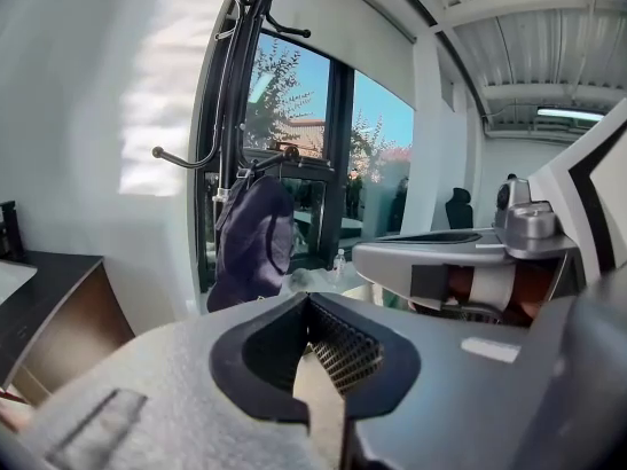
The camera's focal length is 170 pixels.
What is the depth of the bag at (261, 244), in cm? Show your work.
Real span ≈ 10.0 cm
Endpoints: (218, 240), (293, 247)
Span in the image = sqrt((293 - 218)^2 + (247 - 240)^2) = 75 px
Depth = focal length * real span / span in the image = 170 * 10.0 / 75 = 22.7 cm
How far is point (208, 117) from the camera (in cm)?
62.8
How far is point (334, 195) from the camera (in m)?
1.058
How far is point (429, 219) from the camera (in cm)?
131.0
